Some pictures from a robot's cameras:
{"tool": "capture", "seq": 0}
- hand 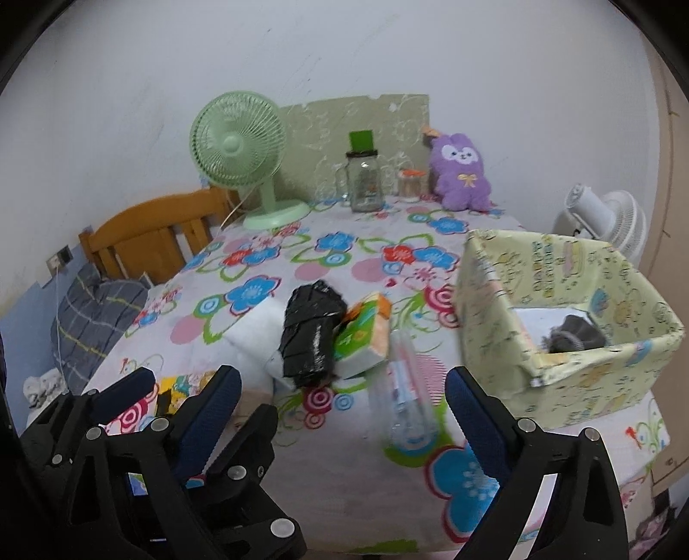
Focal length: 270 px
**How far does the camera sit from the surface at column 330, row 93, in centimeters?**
53.5

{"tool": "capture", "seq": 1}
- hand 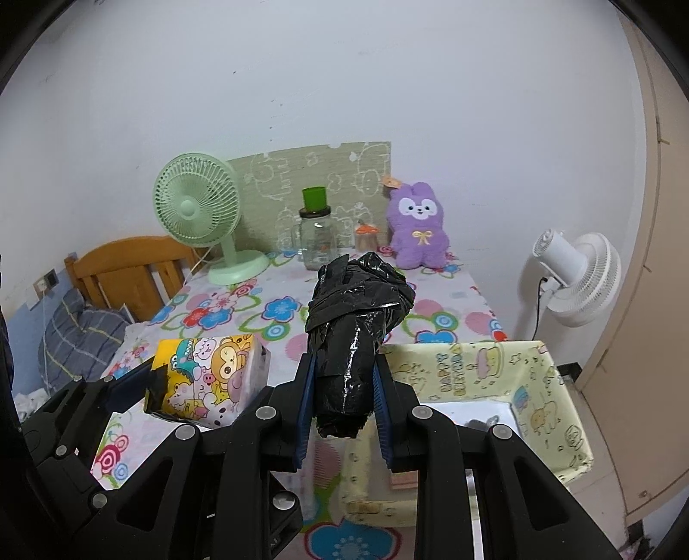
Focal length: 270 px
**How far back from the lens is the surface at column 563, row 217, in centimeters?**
60.4

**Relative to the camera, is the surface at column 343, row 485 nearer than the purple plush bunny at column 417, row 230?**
yes

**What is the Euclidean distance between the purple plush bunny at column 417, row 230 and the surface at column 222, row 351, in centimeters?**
52.1

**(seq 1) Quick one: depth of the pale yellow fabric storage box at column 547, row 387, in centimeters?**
18.8

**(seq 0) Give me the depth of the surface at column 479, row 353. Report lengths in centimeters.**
17.0

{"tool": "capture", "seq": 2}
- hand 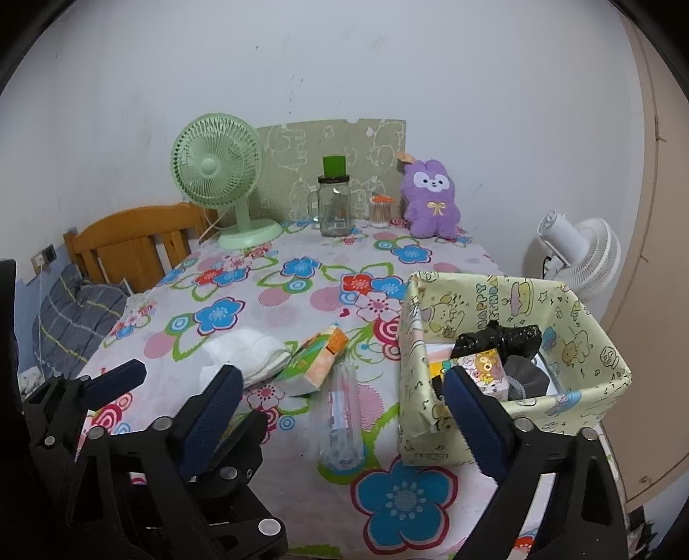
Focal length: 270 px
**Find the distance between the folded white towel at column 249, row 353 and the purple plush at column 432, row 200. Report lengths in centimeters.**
51.1

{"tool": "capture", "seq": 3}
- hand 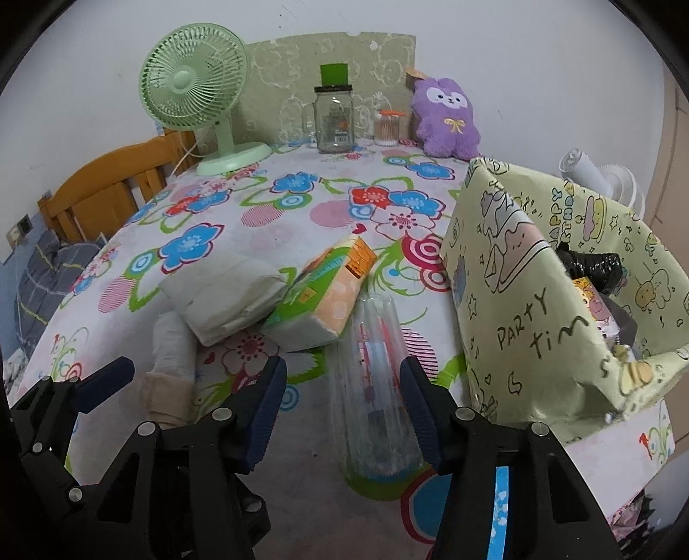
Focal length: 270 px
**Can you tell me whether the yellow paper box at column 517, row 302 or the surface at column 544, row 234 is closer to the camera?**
yellow paper box at column 517, row 302

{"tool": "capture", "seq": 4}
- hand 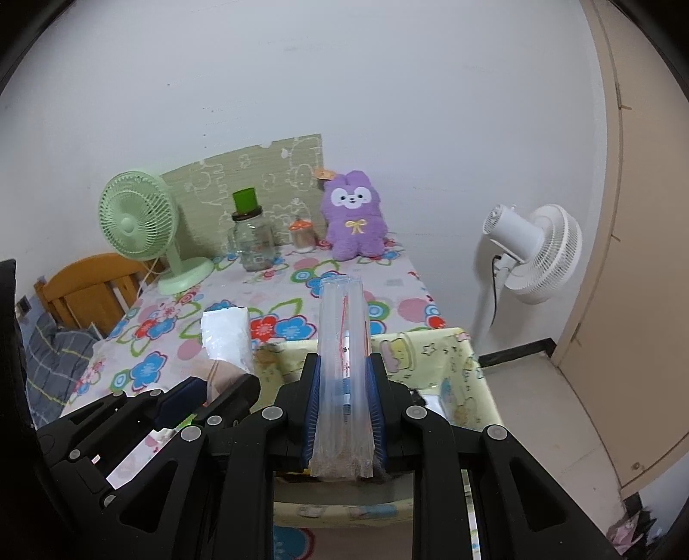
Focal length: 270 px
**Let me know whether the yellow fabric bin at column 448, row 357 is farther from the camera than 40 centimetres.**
no

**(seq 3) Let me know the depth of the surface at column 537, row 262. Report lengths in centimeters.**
7.4

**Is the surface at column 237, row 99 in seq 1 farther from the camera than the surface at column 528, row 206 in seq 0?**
no

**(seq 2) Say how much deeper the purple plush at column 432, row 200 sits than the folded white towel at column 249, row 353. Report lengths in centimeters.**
29.2

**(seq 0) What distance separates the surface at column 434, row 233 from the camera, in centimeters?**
45.3

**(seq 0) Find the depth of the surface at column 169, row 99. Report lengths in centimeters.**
52.1

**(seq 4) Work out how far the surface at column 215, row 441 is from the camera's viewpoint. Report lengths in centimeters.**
6.6

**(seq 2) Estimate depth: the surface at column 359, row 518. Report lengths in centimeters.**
14.9

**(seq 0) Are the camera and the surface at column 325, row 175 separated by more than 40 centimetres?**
yes

